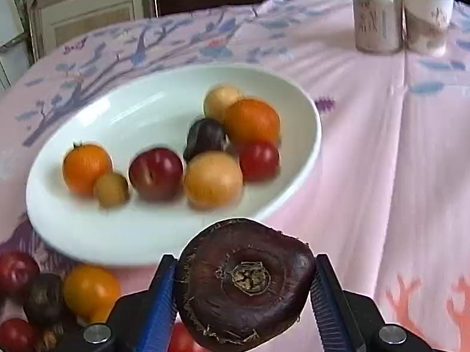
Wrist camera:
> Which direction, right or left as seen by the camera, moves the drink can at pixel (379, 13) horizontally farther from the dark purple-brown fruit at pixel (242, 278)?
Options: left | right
right
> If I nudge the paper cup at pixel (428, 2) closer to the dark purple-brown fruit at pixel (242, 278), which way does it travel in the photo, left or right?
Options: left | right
left
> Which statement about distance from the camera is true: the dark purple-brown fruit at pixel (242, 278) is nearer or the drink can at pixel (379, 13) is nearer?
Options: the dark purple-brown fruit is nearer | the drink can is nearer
the dark purple-brown fruit is nearer
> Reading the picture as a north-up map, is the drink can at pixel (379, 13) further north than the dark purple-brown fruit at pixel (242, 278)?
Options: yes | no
yes
